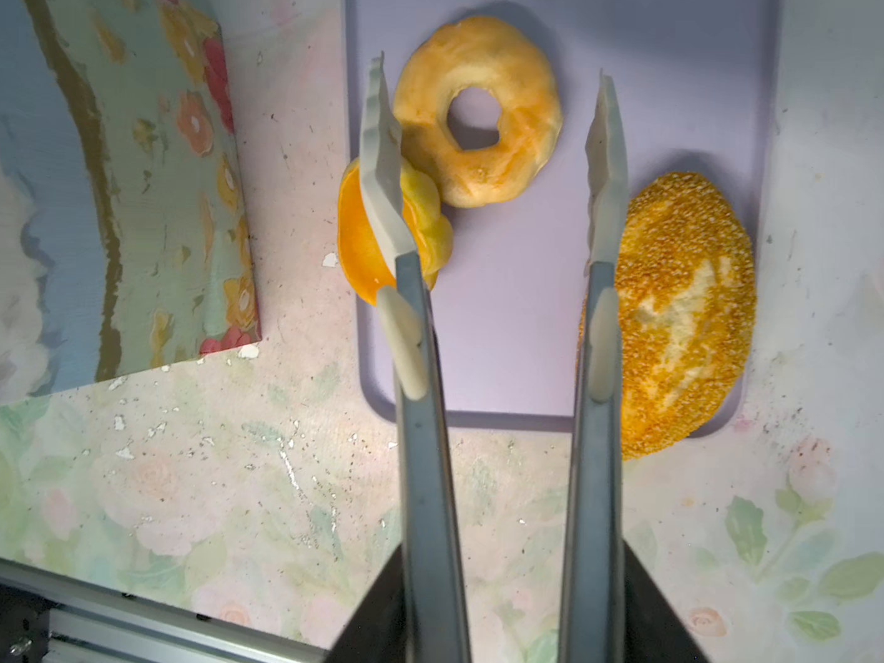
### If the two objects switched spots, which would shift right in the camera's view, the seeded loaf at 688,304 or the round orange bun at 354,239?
the round orange bun

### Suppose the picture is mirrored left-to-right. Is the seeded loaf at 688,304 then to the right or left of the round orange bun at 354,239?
left

